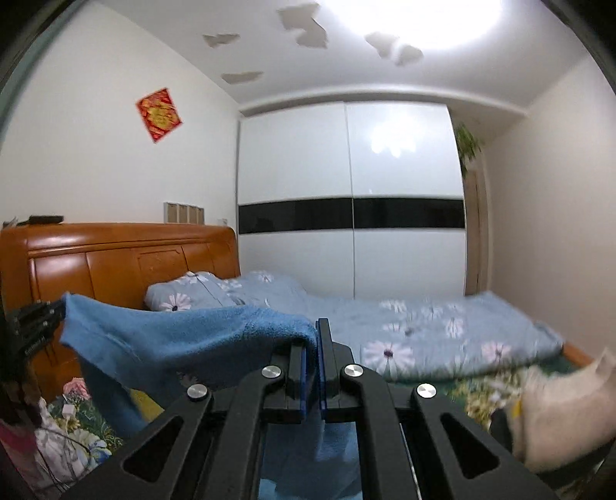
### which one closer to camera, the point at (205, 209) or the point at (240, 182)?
The point at (205, 209).

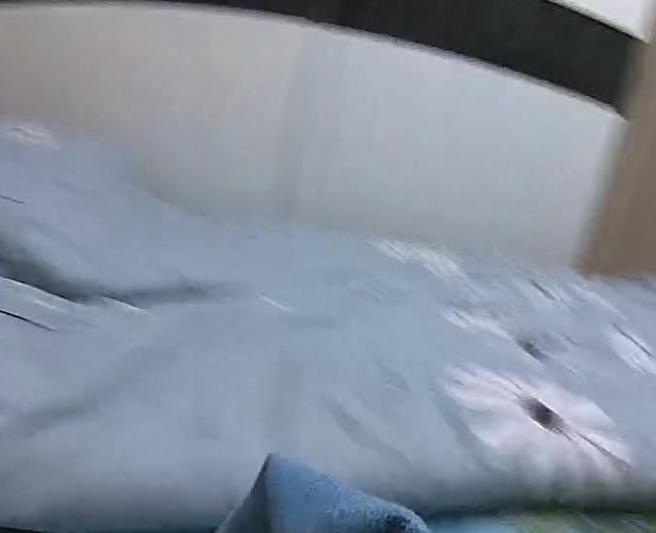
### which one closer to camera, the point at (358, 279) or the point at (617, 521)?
The point at (617, 521).

